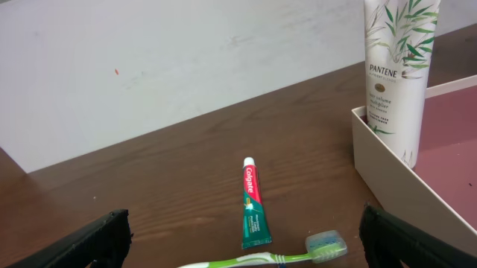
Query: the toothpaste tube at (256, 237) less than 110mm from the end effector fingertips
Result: No.
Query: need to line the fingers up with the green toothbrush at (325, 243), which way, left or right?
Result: Right.
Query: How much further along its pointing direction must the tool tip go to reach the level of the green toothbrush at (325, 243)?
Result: About 98mm.
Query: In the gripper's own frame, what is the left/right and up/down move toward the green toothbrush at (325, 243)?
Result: 85mm right, 131mm down.
